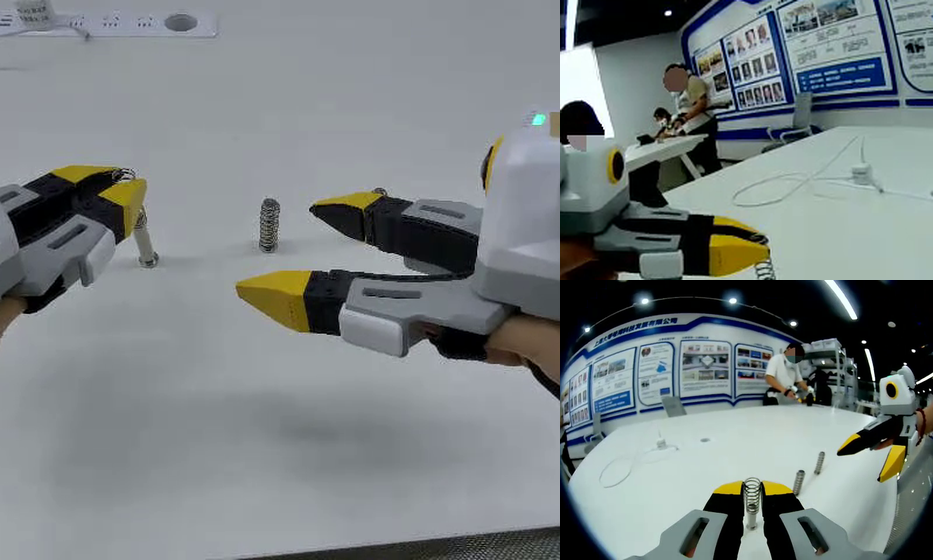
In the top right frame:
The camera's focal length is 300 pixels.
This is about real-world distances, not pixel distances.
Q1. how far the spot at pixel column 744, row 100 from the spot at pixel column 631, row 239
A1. 3.80 m

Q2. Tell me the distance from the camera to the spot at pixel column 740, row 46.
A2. 3.68 m

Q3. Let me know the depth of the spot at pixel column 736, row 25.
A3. 3.64 m

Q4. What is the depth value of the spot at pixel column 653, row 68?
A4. 4.88 m

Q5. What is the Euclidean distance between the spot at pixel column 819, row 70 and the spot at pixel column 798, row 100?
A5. 0.40 m

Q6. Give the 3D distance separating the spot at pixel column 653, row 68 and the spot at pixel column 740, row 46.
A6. 1.93 m

